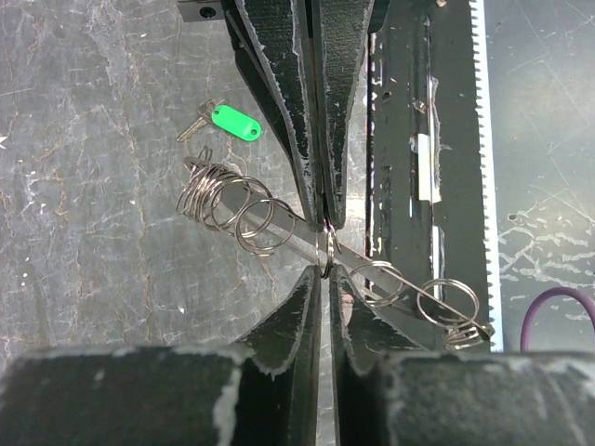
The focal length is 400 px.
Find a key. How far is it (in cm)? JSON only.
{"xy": [206, 107], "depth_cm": 38.3}
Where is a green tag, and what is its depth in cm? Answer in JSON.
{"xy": [229, 118], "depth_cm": 38.0}
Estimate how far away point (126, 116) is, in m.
0.37
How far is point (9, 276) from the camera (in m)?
0.33
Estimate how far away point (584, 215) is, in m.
0.41
